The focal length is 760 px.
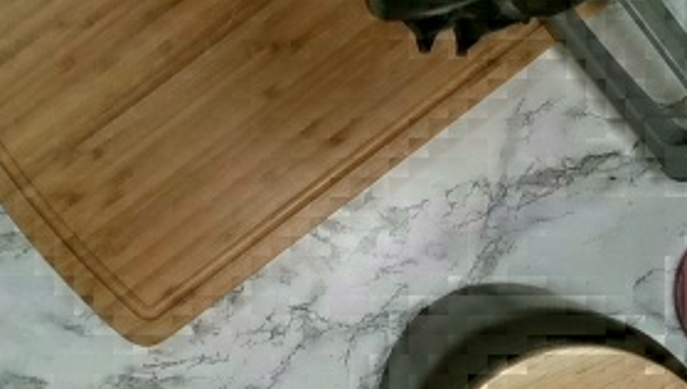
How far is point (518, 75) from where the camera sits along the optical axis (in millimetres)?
515

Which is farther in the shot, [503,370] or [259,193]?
[259,193]

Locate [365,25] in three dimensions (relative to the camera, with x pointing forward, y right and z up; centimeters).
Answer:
(49.4, 1.5, 11.0)

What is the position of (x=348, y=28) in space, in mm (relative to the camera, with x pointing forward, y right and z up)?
(494, 3, 109)

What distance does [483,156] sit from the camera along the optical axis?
0.514 m

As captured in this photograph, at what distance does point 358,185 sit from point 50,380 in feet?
0.791

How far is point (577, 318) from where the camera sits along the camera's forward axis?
0.373m

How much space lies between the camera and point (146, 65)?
0.493 metres

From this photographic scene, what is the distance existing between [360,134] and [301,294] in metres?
0.114

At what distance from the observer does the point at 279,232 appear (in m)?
0.502

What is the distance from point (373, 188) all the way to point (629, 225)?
0.562 ft

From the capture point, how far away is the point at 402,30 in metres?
0.494

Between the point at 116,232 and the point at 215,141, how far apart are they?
0.289ft

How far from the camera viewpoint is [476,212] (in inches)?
20.22

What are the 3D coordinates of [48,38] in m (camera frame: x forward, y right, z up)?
(0.494, -0.196, 0.104)

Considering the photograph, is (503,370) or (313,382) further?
(313,382)

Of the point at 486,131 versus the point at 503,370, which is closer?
the point at 503,370

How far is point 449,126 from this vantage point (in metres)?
0.514

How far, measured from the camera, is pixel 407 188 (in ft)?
1.682

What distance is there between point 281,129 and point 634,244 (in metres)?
0.245

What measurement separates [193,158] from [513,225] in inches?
8.56
